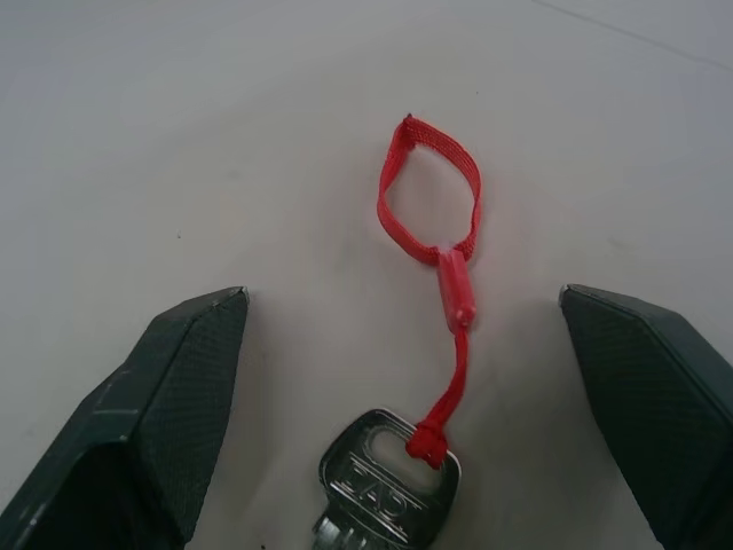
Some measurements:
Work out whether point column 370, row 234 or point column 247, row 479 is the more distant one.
Point column 370, row 234 is further away.
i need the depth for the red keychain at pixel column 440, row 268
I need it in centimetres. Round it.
Depth: 10 centimeters.
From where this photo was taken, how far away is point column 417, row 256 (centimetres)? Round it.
Approximately 11 centimeters.
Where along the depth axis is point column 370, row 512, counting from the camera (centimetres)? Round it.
Its depth is about 8 centimeters.
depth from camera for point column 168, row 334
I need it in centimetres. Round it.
Close to 7 centimeters.
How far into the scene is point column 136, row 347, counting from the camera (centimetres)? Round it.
The depth is 7 centimeters.
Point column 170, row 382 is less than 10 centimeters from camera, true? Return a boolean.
True
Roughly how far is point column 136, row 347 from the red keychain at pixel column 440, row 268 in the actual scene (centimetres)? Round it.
They're about 6 centimeters apart.
